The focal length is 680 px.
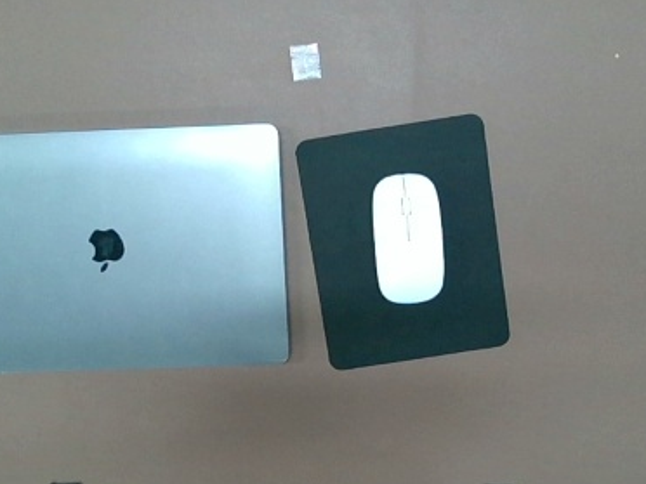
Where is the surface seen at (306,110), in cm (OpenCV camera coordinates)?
(-1.4, -11.3, 58.0)

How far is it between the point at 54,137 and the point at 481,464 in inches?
18.94

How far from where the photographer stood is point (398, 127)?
580 millimetres

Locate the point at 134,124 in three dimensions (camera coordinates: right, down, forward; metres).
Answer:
(-0.163, -0.102, 0.584)

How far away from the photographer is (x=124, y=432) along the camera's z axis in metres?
0.620

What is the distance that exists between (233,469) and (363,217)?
0.864 feet

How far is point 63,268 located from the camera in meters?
0.592

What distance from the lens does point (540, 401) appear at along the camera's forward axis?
61.1 cm

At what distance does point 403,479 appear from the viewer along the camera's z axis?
0.622 m

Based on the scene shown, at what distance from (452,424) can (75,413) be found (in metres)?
0.347

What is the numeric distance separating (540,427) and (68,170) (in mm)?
481

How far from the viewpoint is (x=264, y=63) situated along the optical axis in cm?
57.6

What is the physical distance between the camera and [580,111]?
577 millimetres

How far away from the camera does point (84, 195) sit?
0.583 metres

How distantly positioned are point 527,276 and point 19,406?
47.7 centimetres

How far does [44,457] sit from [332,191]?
1.197 ft

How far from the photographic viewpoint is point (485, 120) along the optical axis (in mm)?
579

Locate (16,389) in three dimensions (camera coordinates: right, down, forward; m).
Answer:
(-0.282, 0.136, 0.616)
